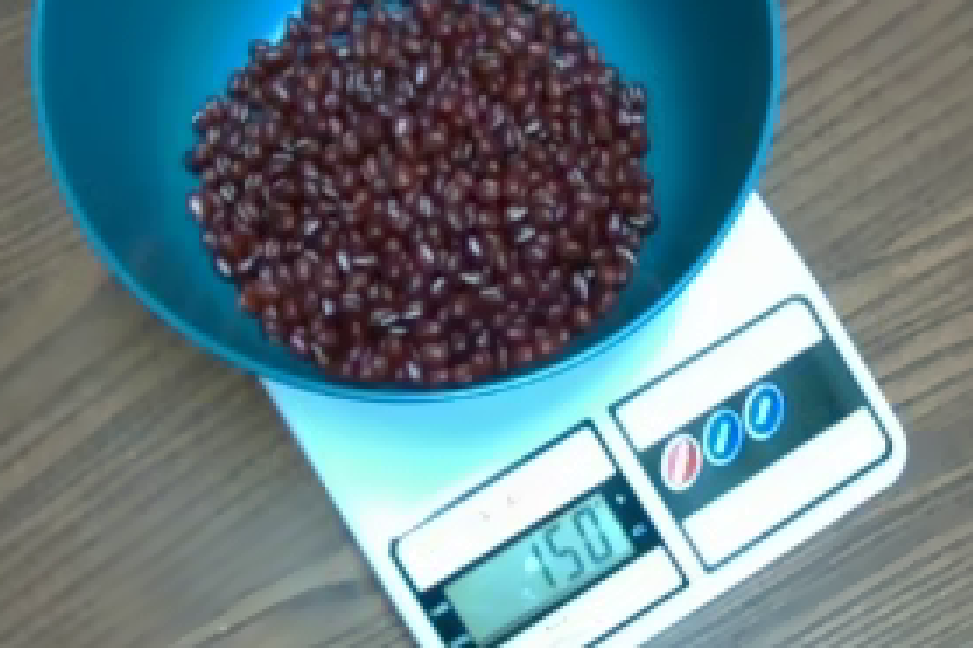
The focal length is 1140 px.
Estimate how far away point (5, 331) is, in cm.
34.1
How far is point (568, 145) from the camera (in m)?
0.30
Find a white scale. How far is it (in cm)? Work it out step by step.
Position in the image: (561, 506)
Edge pixels: (375, 566), (825, 302)
Apparent size = √((825 - 375)² + (566 - 302)²) = 522 px
Real size ≈ 15.0 cm
Depth = focal length · real size / apparent size = 1140 · 15.0 / 522 = 32.8 cm
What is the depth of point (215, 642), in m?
0.33
